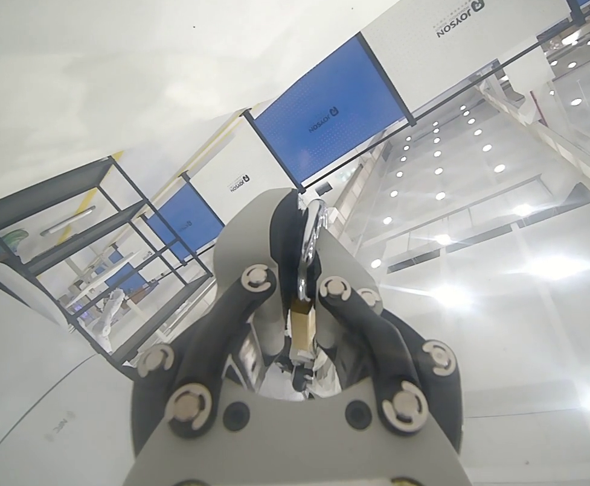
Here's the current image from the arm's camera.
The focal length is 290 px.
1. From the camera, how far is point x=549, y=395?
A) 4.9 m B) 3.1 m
B)
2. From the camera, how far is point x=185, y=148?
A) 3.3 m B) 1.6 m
A)
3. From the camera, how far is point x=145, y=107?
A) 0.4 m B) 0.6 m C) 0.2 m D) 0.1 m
C)
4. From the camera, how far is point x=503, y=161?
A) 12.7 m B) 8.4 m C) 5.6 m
C)
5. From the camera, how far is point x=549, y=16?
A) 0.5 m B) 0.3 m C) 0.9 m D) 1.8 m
D)
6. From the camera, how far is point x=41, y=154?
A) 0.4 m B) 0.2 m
B)
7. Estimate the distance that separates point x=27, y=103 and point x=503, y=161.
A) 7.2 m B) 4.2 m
A)
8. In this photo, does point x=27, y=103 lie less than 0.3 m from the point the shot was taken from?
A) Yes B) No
A)
